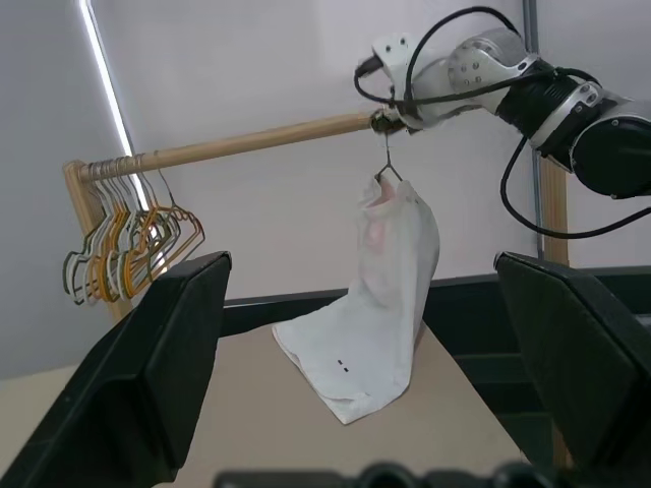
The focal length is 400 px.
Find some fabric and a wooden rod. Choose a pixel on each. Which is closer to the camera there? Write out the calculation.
Fabric: pixel (351, 348), depth: about 57.3 cm
Wooden rod: pixel (342, 124), depth: about 66.1 cm
Depths: 57.3 < 66.1
Answer: fabric
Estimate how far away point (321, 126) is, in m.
0.681
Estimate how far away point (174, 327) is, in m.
0.068
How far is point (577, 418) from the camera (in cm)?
7.2
